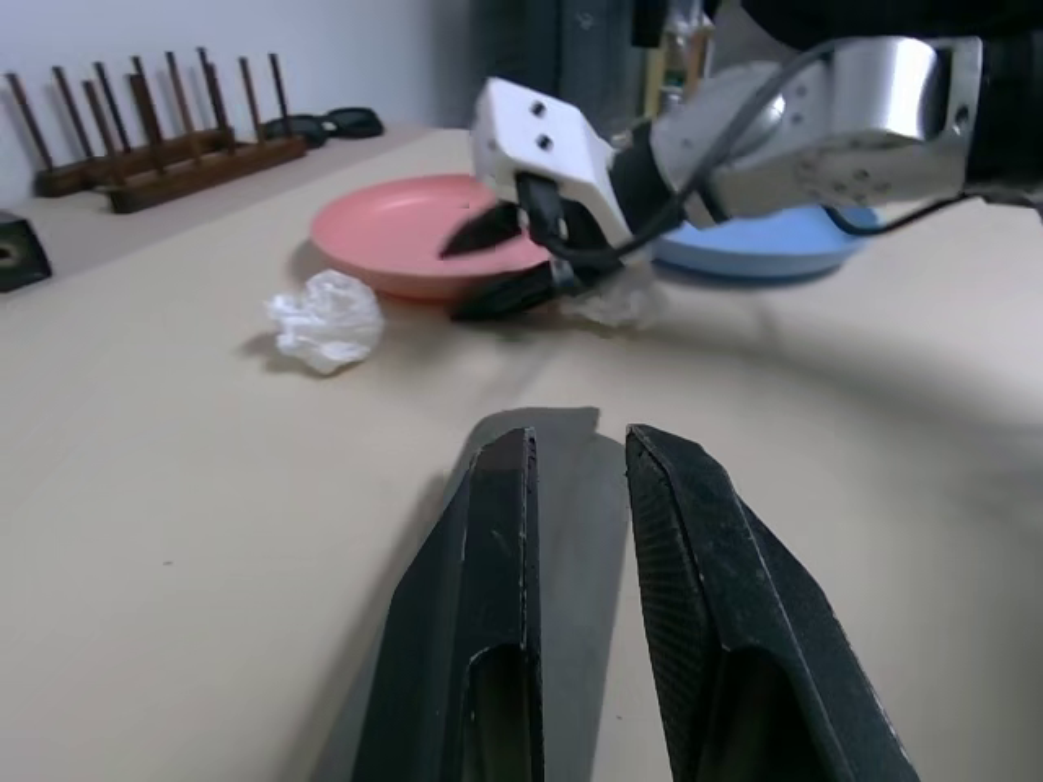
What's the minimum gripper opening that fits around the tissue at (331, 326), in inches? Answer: 2.1 inches
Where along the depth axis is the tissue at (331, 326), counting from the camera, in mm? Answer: 330 millimetres
